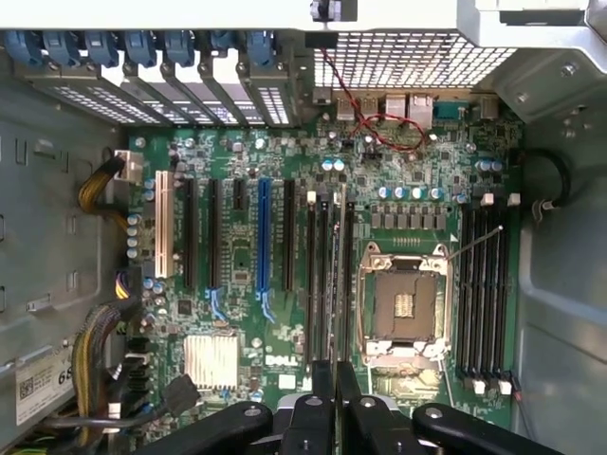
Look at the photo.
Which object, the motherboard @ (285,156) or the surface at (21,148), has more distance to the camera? the motherboard @ (285,156)
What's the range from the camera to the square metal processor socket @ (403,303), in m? about 0.307 meters
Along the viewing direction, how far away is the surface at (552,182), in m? about 0.262 meters
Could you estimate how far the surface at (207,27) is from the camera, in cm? about 15.5 centimeters
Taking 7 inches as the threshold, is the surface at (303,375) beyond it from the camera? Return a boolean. true
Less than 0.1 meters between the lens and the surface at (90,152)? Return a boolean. false
